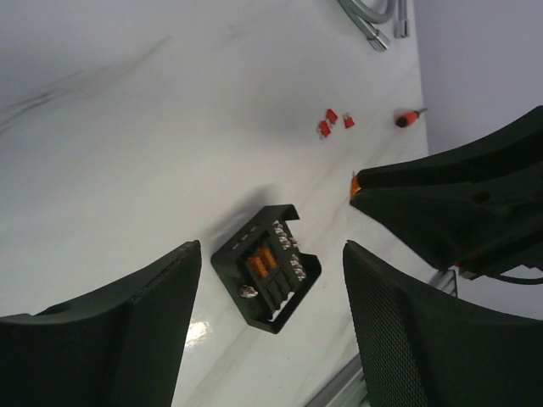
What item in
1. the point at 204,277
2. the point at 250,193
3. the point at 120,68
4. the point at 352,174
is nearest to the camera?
the point at 120,68

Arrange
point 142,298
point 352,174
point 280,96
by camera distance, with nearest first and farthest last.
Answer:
point 142,298 → point 280,96 → point 352,174

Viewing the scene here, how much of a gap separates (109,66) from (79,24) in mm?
29

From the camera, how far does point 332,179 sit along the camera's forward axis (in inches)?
16.26

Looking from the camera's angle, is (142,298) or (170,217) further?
(170,217)

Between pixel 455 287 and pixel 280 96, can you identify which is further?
pixel 455 287

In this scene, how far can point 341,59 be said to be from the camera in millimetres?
436

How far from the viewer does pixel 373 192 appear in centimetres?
22.3

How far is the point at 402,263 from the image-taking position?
0.554 meters

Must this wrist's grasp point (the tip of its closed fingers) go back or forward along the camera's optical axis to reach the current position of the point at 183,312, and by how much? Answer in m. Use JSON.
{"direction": "back", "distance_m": 0.025}

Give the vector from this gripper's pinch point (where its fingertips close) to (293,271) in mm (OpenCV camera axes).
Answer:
(27, 46, 166)

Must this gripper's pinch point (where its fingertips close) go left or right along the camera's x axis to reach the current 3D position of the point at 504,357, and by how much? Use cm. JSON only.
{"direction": "right", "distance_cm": 3.9}

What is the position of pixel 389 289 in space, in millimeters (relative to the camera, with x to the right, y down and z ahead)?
(31, 23, 88)

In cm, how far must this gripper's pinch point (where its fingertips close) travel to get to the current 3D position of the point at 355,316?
5.2

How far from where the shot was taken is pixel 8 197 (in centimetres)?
18.5

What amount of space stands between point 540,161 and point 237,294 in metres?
0.226

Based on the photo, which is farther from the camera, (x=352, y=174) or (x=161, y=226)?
(x=352, y=174)

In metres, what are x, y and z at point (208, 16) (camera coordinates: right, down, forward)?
(-0.055, -0.163, 0.285)

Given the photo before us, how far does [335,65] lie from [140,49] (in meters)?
0.265

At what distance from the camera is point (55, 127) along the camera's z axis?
0.202m

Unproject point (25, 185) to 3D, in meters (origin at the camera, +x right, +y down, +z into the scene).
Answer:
(-0.143, -0.011, 0.191)

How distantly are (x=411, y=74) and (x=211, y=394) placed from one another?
60.5cm

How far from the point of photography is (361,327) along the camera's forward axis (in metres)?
0.116

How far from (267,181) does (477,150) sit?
18.3 cm

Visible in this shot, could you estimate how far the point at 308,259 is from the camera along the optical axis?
0.328 meters

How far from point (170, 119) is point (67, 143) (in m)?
0.076

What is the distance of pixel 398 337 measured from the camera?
0.259 ft
